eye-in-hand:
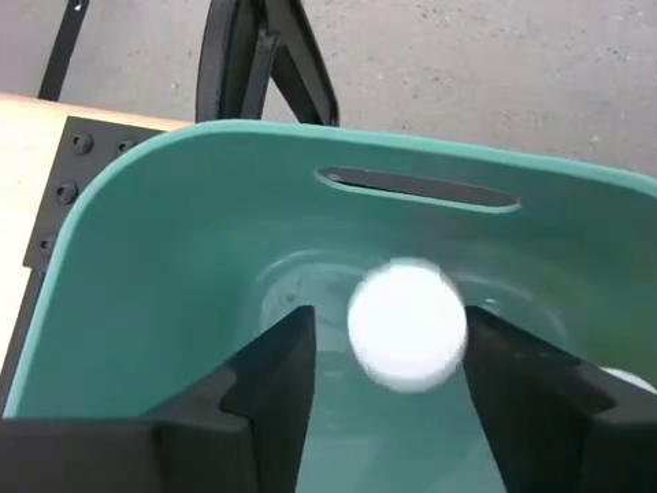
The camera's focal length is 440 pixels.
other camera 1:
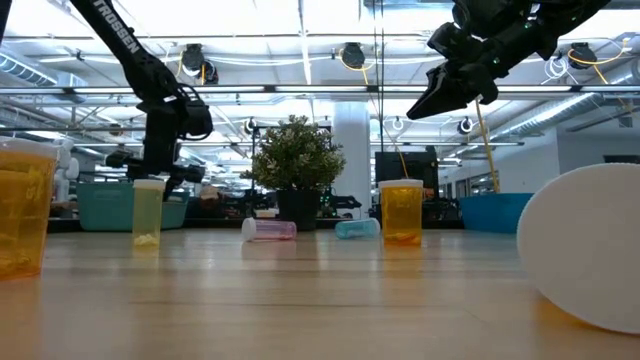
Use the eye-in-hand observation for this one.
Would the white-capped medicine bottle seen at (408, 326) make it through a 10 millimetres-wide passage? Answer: no
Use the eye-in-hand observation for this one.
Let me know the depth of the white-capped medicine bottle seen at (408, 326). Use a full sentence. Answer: The camera is 96 millimetres from the white-capped medicine bottle seen at (408, 326).
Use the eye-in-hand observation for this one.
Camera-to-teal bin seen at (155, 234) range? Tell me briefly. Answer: 114 millimetres, roughly.
